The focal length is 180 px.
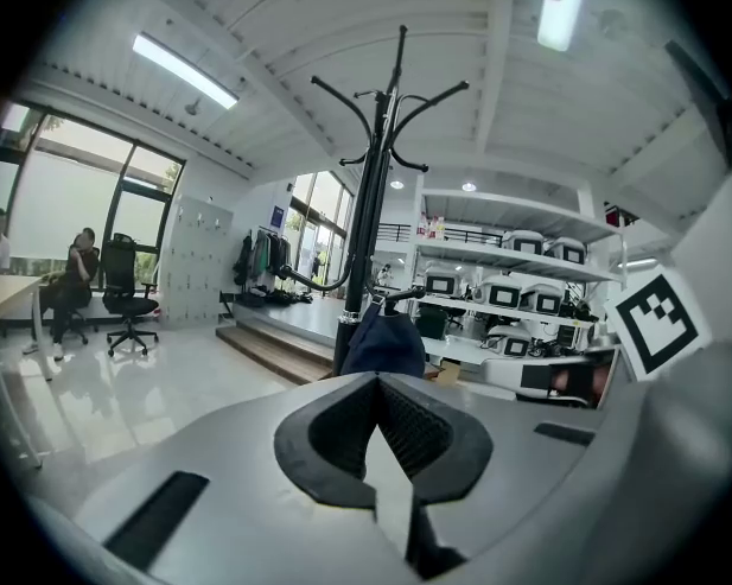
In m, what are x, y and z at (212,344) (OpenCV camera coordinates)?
(-1.945, 0.671, 1.854)

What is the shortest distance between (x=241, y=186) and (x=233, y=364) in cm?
320.0

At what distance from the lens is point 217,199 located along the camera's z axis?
2.447 metres

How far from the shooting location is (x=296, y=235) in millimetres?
4711

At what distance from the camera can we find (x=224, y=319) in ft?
8.940

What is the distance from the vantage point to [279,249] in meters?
3.608

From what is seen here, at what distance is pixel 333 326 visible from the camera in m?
2.857

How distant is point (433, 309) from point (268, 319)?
8.063 feet

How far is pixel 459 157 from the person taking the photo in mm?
1610

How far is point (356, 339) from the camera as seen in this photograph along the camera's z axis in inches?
11.08

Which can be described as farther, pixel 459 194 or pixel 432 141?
pixel 432 141

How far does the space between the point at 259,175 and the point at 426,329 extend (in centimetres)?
391.2

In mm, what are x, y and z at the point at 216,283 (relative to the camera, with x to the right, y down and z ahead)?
(-2423, -140, 2440)

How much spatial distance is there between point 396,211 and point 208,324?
6.432 meters

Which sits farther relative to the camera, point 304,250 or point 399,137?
point 304,250

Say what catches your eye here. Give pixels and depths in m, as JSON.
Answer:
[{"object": "cap", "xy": [384, 342], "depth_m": 0.259}]

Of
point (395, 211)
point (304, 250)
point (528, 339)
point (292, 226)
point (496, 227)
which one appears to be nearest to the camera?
point (528, 339)

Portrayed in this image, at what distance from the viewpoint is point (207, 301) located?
2327 mm
